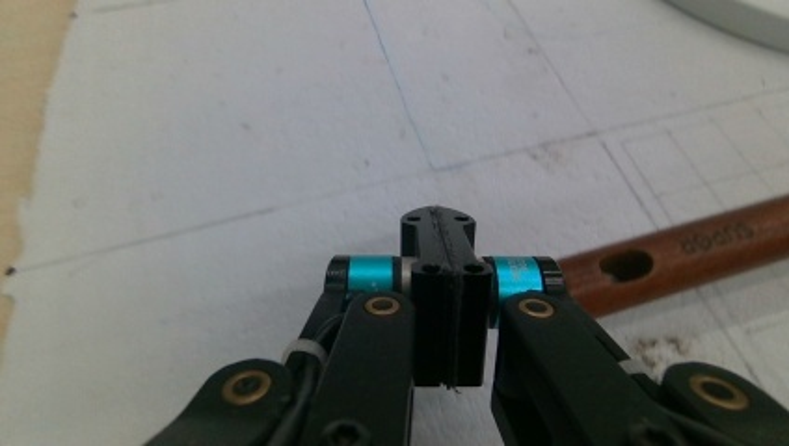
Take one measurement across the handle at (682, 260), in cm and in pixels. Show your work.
Actual span ≈ 1.8 cm
Endpoints: (673, 228), (690, 287)
Span in pixels = √((690 − 673)² + (287 − 228)²) = 61 px
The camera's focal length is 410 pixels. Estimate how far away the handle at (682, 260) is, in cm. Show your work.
Depth = focal length × actual span / span in pixels = 410 × 1.8 / 61 = 12.1 cm
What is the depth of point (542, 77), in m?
0.165
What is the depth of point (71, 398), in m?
0.110
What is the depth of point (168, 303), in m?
0.122
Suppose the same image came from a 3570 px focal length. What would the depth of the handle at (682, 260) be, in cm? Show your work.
Depth = focal length × actual span / span in pixels = 3570 × 1.8 / 61 = 105.3 cm
